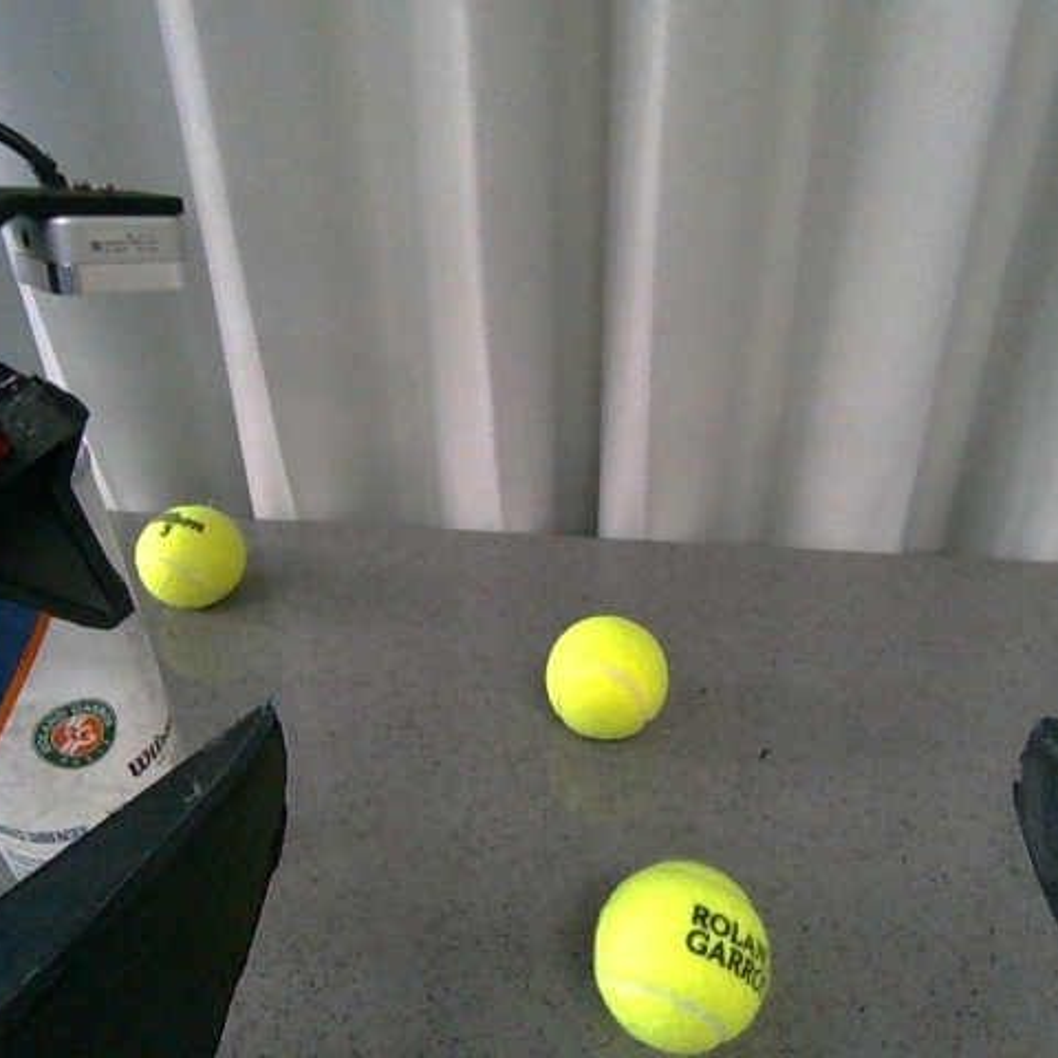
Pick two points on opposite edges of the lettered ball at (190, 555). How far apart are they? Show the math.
Actual size ≈ 6.8 cm
Edge pixels: (190, 505), (190, 607)
Size in the image = 607 − 505 = 102 px
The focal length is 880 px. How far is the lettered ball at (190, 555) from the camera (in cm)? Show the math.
Distance = focal length × actual size / size in the image = 880 × 6.8 / 102 = 58.7 cm
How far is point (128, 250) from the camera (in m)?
0.27
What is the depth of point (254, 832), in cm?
9.1
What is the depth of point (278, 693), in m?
0.53
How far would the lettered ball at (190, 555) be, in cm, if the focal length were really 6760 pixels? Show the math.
Distance = focal length × actual size / size in the image = 6760 × 6.8 / 102 = 450.7 cm
